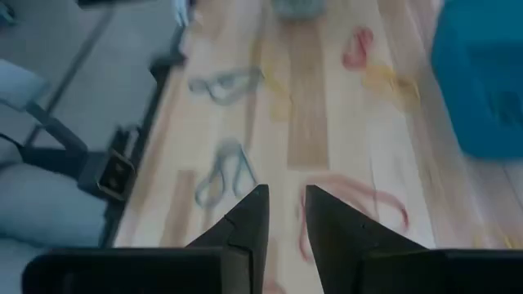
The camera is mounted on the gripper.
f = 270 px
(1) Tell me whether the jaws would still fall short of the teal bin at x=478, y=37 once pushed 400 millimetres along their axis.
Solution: No.
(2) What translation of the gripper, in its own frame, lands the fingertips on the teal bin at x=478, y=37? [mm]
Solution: It's 232 millimetres to the right, 69 millimetres up and 228 millimetres forward in the gripper's frame.
